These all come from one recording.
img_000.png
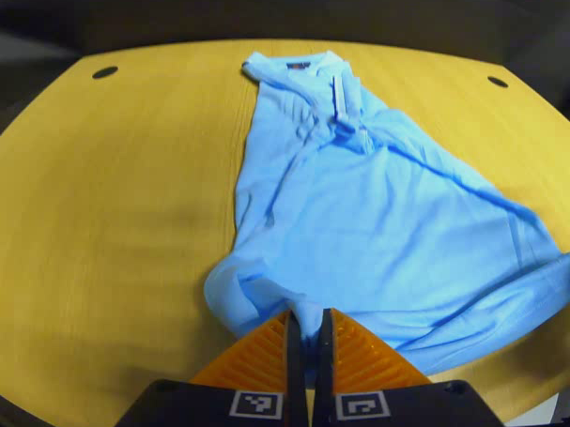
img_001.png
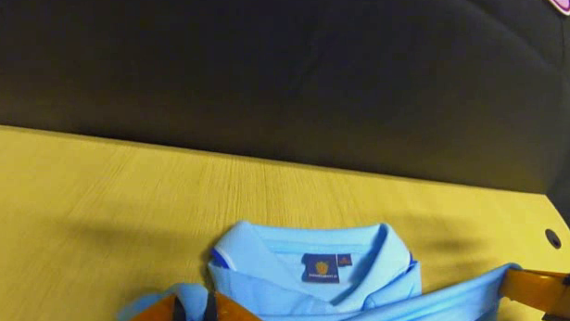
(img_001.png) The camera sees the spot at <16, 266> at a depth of 13.7 cm.
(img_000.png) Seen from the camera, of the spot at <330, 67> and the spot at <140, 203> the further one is the spot at <330, 67>.
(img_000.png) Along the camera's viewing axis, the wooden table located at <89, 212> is 25.1 cm out.
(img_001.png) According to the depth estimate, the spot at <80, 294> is 14.6 cm from the camera.
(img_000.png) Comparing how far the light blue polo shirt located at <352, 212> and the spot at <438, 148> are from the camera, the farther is the spot at <438, 148>.
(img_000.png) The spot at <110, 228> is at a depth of 24.0 cm.
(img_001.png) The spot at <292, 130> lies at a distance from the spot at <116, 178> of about 18.0 cm.
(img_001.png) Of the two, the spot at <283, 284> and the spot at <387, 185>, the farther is the spot at <387, 185>.
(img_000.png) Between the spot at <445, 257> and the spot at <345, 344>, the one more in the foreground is the spot at <345, 344>.
